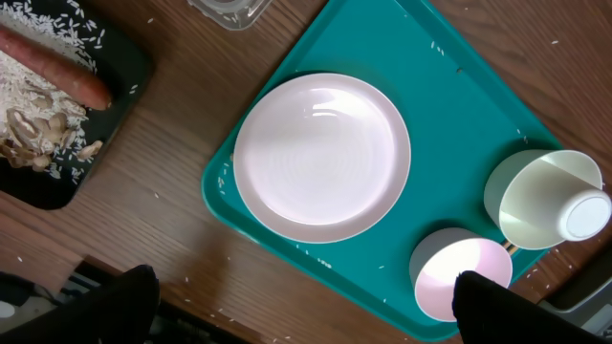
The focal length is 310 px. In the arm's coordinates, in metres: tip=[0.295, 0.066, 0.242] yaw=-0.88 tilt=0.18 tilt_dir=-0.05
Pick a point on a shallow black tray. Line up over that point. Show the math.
Shallow black tray: pixel (124, 65)
Going straight down, the gripper lands at: (278, 130)
Gap right in the picture ~ -0.143 m
Gap up in the picture ~ 0.064 m
Picture right, in the arm's axes = (cos(yaw), sin(yaw)) = (cos(-0.88), sin(-0.88)) = (0.637, -0.771)
Picture up, in the arm's axes = (-sin(yaw), cos(yaw)) = (0.771, 0.637)
Move = gap right * picture right + gap up * picture up = -0.143 * (0.637, -0.771) + 0.064 * (0.771, 0.637) = (-0.042, 0.151) m
Goal = tip + move = (0.295, 0.066) + (-0.042, 0.151) = (0.253, 0.217) m
Distance to move = sqrt((-0.042)**2 + 0.151**2) = 0.157 m
Lined up to begin with (within 0.02 m)? 0.157 >= 0.02, so no
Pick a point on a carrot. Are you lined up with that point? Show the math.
Carrot: pixel (71, 77)
Going straight down, the gripper lands at: (278, 130)
Gap right in the picture ~ -0.178 m
Gap up in the picture ~ 0.053 m
Picture right, in the arm's axes = (cos(yaw), sin(yaw)) = (cos(-0.88), sin(-0.88)) = (0.637, -0.771)
Picture up, in the arm's axes = (-sin(yaw), cos(yaw)) = (0.771, 0.637)
Move = gap right * picture right + gap up * picture up = -0.178 * (0.637, -0.771) + 0.053 * (0.771, 0.637) = (-0.073, 0.171) m
Goal = tip + move = (0.295, 0.066) + (-0.073, 0.171) = (0.222, 0.237) m
Distance to move = sqrt((-0.073)**2 + 0.171**2) = 0.186 m
Lined up (within 0.02 m)? 0.186 >= 0.02, so no
